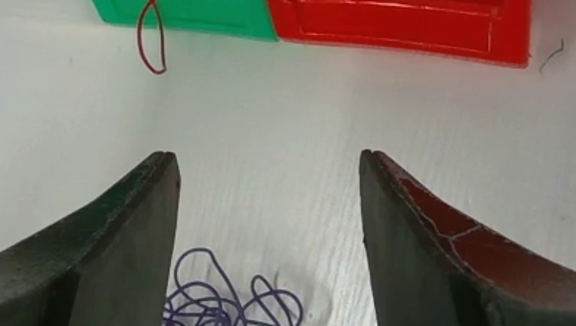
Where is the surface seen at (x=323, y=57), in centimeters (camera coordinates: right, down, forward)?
(1.9, -5.7, 33.5)

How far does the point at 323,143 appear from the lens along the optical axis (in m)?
0.331

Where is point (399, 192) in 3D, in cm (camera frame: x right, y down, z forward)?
(2.0, 0.5, 11.3)

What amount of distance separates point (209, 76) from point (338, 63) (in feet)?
0.267

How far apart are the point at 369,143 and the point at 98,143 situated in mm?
182

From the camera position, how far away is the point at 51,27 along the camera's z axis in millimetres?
433

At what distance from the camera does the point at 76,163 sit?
41.0 cm

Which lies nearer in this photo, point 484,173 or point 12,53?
point 484,173

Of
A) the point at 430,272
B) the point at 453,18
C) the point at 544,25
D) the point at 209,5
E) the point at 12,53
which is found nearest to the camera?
the point at 430,272

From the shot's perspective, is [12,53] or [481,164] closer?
[481,164]

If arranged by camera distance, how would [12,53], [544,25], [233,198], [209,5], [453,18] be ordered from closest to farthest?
[453,18] < [544,25] < [209,5] < [233,198] < [12,53]

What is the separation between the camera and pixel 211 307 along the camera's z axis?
1.160 ft

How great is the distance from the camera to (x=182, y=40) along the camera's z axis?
0.379m

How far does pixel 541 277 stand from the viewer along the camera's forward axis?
3.08 inches

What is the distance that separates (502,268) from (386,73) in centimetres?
24.4

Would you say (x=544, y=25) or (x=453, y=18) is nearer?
(x=453, y=18)

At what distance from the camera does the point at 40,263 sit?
0.083 meters

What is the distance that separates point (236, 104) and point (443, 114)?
0.117 metres

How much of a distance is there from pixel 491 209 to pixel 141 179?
209 mm

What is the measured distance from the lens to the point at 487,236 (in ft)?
0.317

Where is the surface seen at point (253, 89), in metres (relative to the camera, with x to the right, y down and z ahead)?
(-0.019, -0.041, 0.353)

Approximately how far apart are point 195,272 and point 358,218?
0.102 meters

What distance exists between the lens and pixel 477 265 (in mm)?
84
